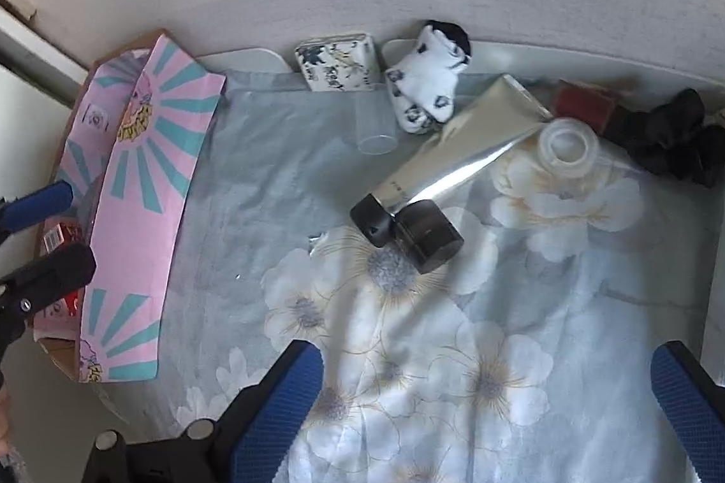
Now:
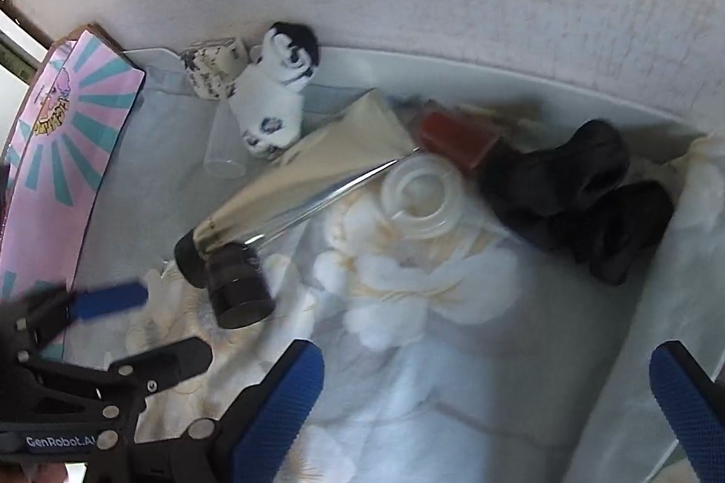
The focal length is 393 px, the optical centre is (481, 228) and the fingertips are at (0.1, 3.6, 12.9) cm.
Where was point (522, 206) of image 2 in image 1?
[652, 144]
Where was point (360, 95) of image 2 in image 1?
[494, 79]
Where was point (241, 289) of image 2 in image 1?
[439, 235]
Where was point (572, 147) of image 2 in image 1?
[676, 105]
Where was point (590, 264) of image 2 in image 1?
[693, 177]
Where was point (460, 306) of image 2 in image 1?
[609, 220]
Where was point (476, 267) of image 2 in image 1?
[614, 192]
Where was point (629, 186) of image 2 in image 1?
[706, 127]
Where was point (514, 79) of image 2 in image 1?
[620, 64]
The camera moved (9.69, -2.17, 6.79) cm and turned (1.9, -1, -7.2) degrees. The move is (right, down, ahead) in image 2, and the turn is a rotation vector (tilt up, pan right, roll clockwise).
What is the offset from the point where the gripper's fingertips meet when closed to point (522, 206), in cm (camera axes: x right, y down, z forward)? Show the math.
Same point in image 1: (652, 144)
Lens distortion: too large to triangulate
Estimated depth: about 16.8 cm
Right of the camera = (x - centre x) * depth / focal length = (522 - 481) * 16.8 / 393 = 1.8 cm
Down from the camera = (y - centre y) * depth / focal length = (206 - 228) * 16.8 / 393 = -0.9 cm
From the fingertips = (right, down, depth) - fingertips = (1.8, -0.9, 16.8) - (0.1, 3.6, 12.9) = (1.7, -4.5, 3.9) cm
Is that point where the fingertips would close? no
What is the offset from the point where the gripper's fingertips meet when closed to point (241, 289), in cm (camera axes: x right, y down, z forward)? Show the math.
Same point in image 1: (439, 235)
Lens distortion: too large to triangulate
Estimated depth: about 16.6 cm
Right of the camera: about -11.8 cm
Down from the camera: about 3.0 cm
From the fingertips = (right, down, depth) - fingertips = (-11.8, 3.0, 16.6) - (0.1, 3.6, 12.9) = (-11.9, -0.6, 3.7) cm
Is that point where the fingertips would close? no
